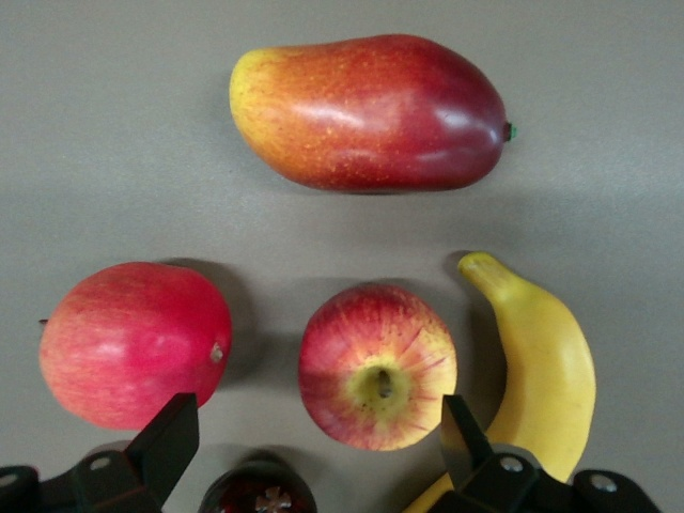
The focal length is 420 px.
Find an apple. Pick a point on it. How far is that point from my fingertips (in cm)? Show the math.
Where the fingertips would meet: pixel (319, 417), depth ≈ 16.4 cm
Apple: pixel (376, 363), depth ≈ 16.6 cm
Ahead = object depth − fingertip depth = 16.6 − 16.4 = 0.2 cm
Right of the fingertips ≈ 2.3 cm
Down from the fingertips ≈ -2.1 cm
Total distance = √(ahead² + right² + down²) = √(0.2² + 2.3² + (-2.1)²) = 3.1 cm
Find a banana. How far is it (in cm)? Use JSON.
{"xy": [545, 374], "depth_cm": 19.5}
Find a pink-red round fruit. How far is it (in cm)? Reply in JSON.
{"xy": [134, 342], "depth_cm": 16.2}
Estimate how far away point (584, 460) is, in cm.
24.0
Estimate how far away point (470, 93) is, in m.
0.162
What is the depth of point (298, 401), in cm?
23.7
